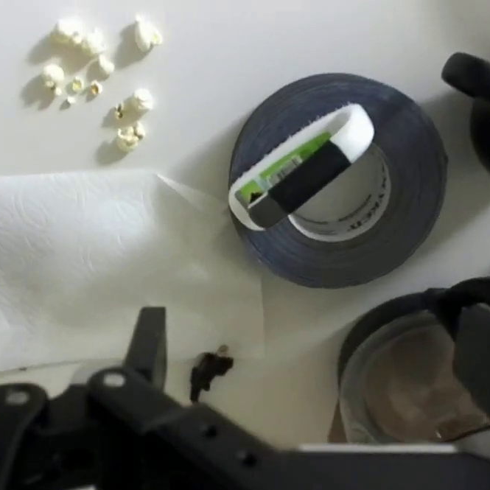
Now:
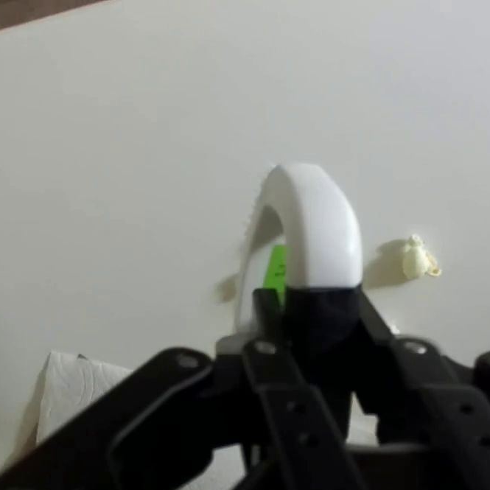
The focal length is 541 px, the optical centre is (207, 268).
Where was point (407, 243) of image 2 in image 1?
[136, 25]
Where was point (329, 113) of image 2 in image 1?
out of view
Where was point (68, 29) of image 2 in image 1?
out of view
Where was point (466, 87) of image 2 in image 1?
out of view
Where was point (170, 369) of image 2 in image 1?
on the gripper
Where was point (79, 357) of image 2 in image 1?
out of view
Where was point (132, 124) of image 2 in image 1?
out of view
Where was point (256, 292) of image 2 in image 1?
moved
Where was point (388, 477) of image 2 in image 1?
on the gripper
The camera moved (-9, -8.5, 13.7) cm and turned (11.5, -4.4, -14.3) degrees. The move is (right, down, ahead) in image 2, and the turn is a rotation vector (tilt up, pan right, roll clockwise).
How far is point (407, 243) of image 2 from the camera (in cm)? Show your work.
In image 1: (136, 25)
Lens distortion: small
With the camera's turn undone = (136, 25) rotated by (-11.5, 4.4, 14.3) degrees = (226, 142)
Shift in x = 226 - 407 = -181 px
Pixels from centre = 226 - 207 = 19 px
Depth = (focal length × move right - pixels from centre × move ahead) / shift = (541 × (-9) - 19 × 13.7) / (-181) = (-4869 - 260.3) / (-181) = -5129.3 / (-181) = 28.3 cm
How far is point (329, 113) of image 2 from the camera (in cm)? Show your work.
In image 1: out of view, so can't triangulate
Depth by eye ≈ 27.9 cm
